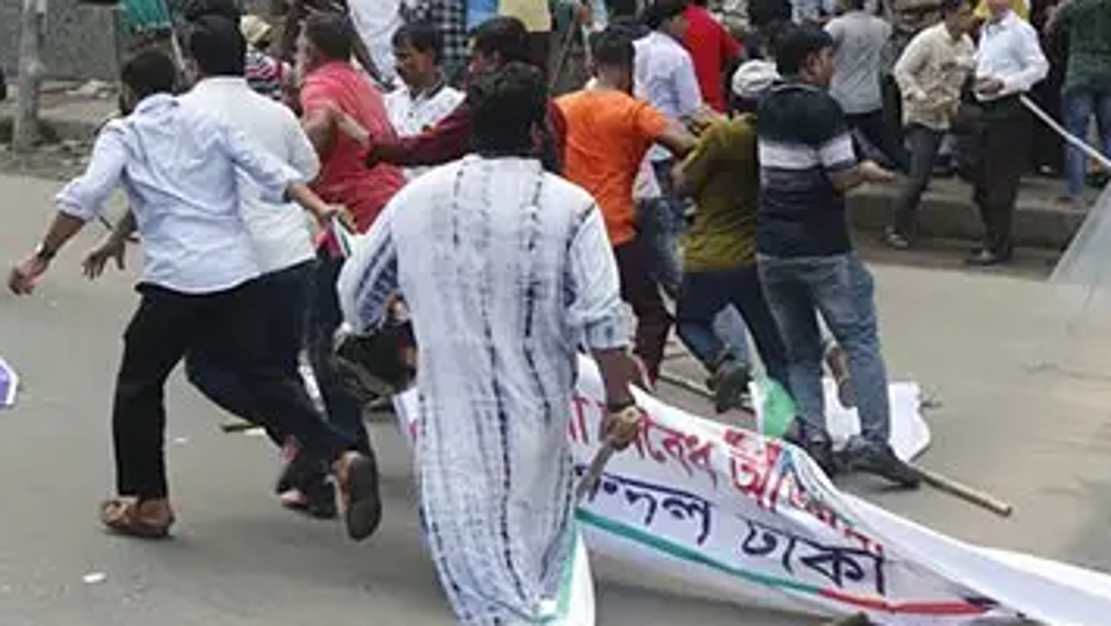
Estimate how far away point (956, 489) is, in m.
7.141
